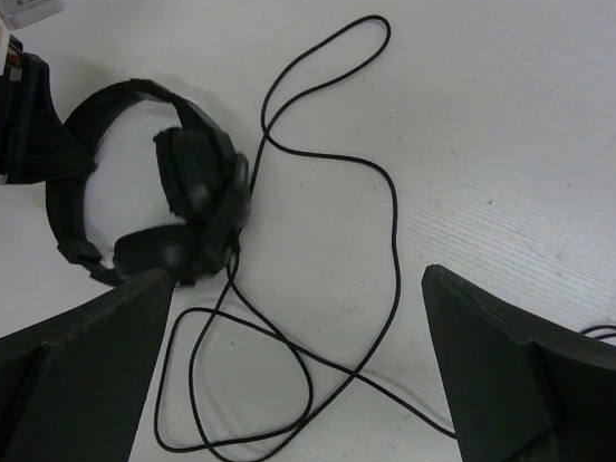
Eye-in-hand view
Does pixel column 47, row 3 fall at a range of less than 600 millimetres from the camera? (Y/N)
Y

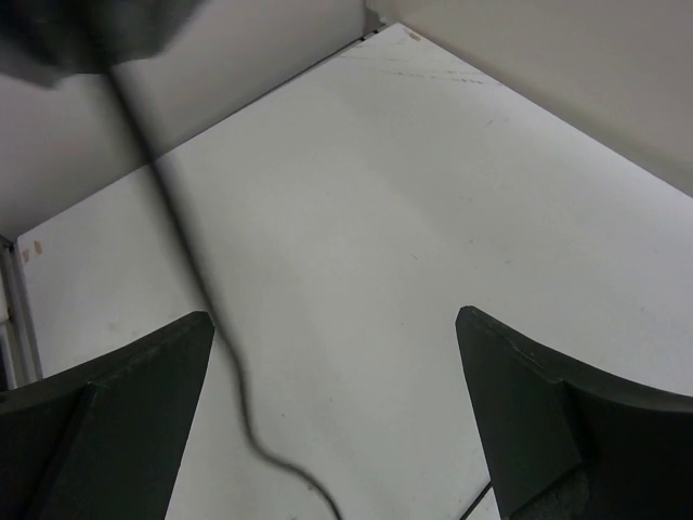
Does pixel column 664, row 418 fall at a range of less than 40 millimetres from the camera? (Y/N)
N

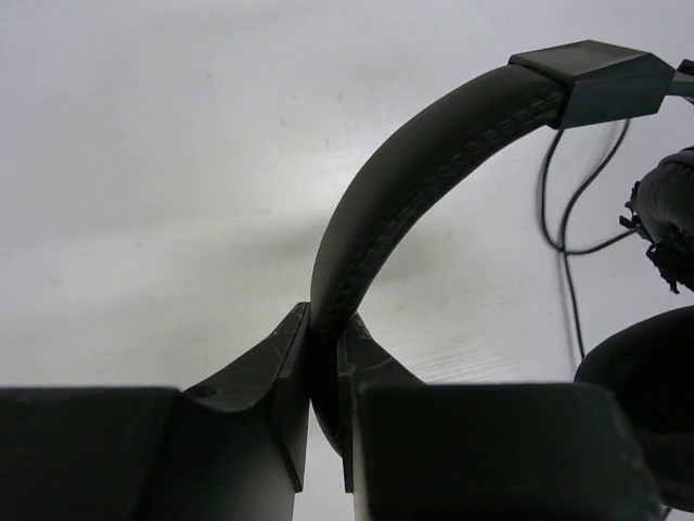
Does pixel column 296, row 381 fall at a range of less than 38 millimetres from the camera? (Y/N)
N

